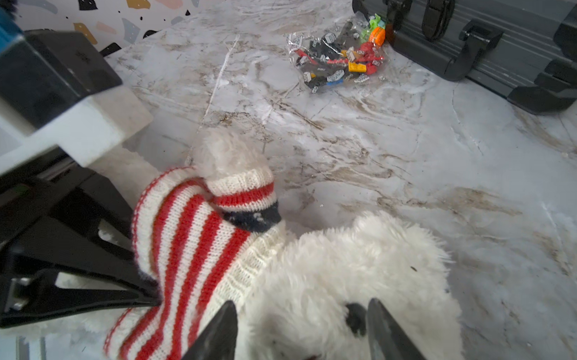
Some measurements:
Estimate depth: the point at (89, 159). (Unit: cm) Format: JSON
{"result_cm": 11.1}
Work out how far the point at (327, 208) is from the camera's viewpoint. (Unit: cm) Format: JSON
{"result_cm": 24.1}
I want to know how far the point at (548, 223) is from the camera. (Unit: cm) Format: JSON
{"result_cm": 19.8}
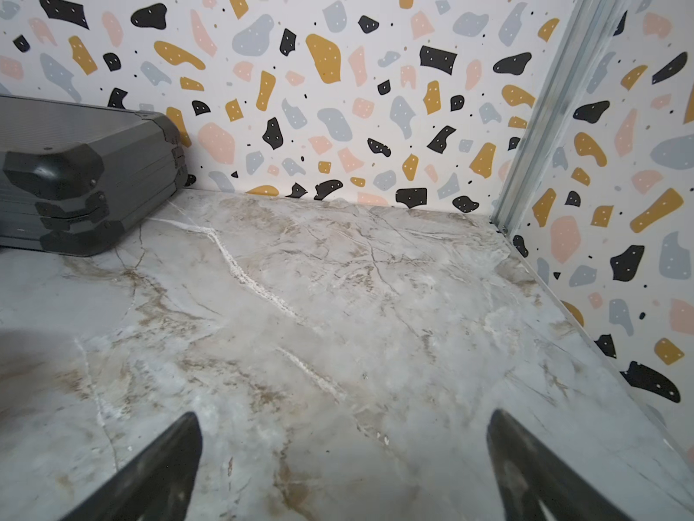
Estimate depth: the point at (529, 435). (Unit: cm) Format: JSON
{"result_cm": 8.0}
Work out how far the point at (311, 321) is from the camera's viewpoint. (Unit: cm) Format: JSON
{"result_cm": 27.1}
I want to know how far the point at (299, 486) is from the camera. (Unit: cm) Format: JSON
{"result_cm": 17.2}
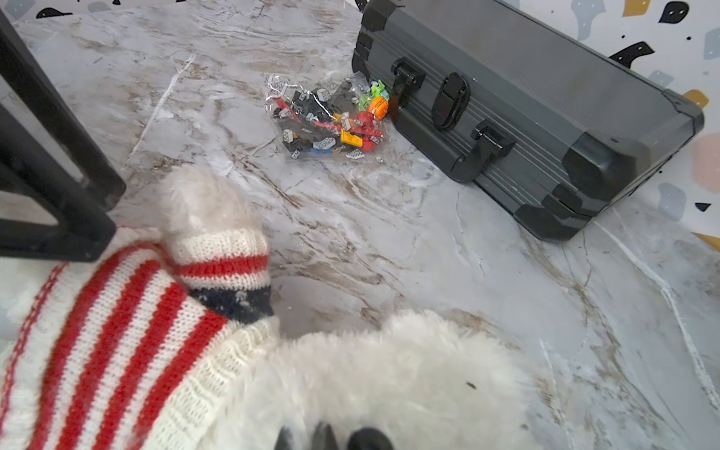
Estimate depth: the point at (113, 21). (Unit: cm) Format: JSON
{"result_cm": 46.0}
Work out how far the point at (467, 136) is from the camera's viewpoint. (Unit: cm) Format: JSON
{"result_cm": 39.7}
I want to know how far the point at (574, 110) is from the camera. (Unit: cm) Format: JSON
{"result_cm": 35.9}
